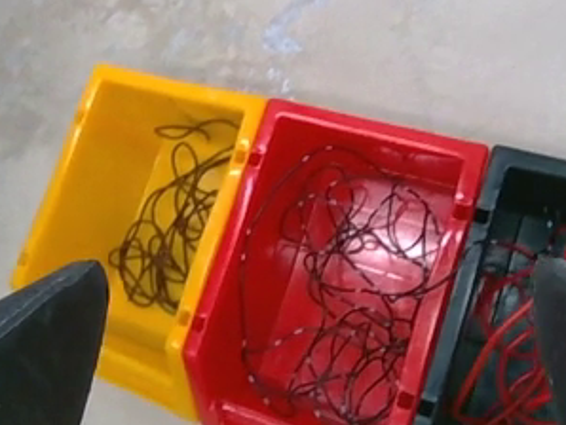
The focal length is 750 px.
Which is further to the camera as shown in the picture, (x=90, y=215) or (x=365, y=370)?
(x=90, y=215)

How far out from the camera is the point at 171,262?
47.4cm

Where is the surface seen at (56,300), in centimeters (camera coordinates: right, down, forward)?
(-3.7, 1.5, 12.6)

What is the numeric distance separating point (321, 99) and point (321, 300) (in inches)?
5.04

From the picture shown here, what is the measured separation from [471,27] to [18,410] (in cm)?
39.1

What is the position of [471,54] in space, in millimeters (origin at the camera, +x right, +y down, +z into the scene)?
(113, -95, 439)

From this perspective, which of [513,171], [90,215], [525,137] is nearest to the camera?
[513,171]

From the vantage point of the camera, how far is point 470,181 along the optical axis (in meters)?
0.343

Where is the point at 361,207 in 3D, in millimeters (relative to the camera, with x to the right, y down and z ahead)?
(46, -3, 438)

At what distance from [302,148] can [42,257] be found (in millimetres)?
159

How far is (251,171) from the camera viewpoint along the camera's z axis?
1.273ft

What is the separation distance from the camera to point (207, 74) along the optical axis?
1.674ft

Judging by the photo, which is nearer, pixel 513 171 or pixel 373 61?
pixel 513 171

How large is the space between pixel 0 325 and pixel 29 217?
458mm

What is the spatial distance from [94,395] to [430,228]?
240 millimetres

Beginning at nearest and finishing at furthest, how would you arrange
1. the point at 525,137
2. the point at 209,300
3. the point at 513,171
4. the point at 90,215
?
the point at 513,171 → the point at 209,300 → the point at 525,137 → the point at 90,215

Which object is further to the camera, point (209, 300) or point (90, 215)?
point (90, 215)

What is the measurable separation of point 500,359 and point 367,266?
0.331ft

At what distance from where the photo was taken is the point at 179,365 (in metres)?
0.389

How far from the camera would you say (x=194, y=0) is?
529mm

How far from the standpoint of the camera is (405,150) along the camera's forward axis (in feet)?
1.209

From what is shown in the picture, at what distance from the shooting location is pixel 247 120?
1.306ft

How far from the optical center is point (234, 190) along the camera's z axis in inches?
15.38
